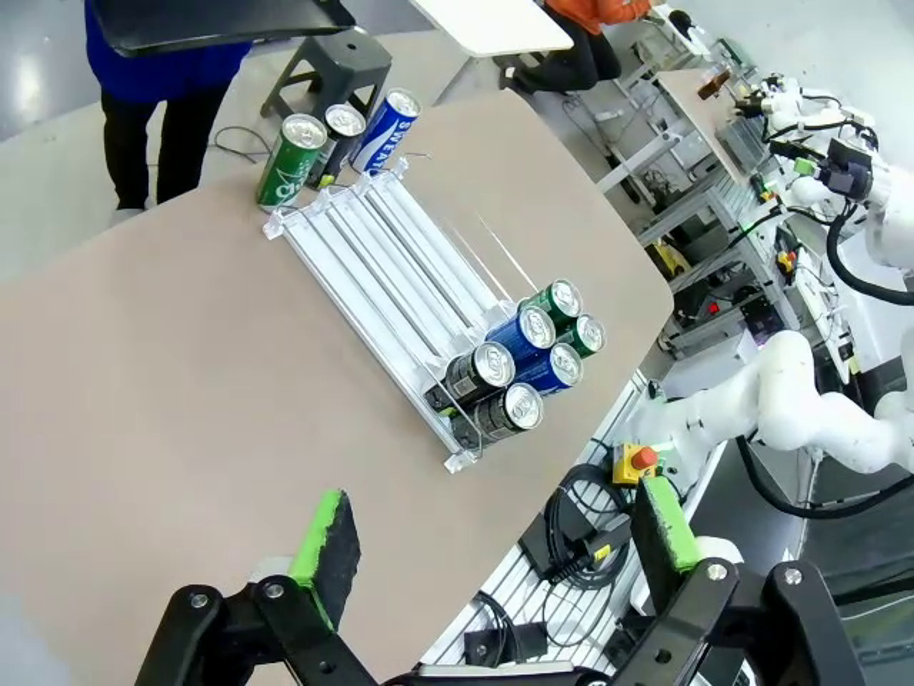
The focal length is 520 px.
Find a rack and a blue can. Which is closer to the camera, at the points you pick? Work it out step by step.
Rack: pixel (420, 306), depth ≈ 67.5 cm
Blue can: pixel (529, 335), depth ≈ 56.8 cm
Comparison: 56.8 < 67.5
Closer to the camera: blue can
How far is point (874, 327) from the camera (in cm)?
194.6
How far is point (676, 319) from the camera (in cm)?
257.7
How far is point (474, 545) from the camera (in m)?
0.596
